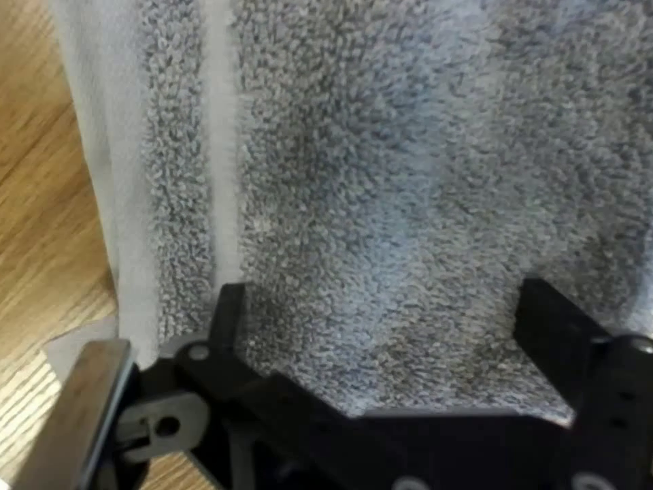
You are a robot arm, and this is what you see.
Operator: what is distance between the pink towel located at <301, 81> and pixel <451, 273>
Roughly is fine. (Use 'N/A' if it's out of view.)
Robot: N/A
Operator: Checking: how far is the towel located at <367, 177> from my camera right now? Roughly is fine. (Use 'N/A' if it's out of view.)
Robot: 0.15m
